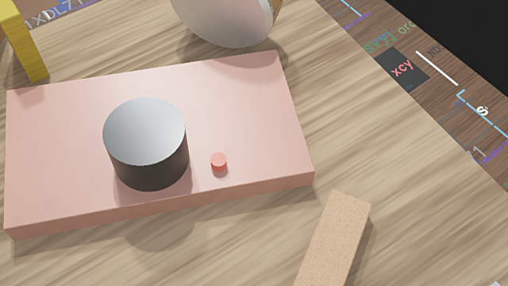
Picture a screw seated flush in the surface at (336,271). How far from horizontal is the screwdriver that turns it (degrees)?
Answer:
90°
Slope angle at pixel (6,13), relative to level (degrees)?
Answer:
1°
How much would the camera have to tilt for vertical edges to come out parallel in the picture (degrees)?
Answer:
58°
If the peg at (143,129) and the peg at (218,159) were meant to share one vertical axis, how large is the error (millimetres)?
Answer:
46 mm
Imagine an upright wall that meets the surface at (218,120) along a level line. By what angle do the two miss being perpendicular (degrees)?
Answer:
0°
